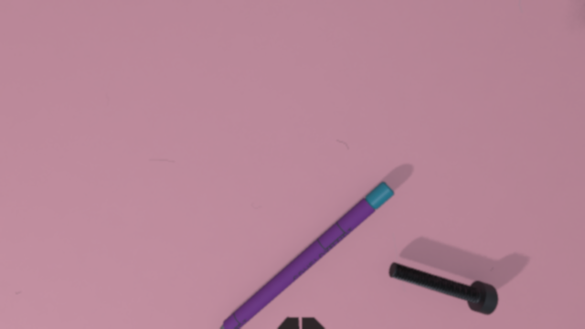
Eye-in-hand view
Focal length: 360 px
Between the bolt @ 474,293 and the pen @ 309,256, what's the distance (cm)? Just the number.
8.4
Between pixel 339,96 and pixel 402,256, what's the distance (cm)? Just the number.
8.8
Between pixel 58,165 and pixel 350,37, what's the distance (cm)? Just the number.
15.4
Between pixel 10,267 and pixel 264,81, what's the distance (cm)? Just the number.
16.6
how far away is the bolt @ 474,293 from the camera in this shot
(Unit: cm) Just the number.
17.6
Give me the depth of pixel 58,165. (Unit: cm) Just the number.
17.6
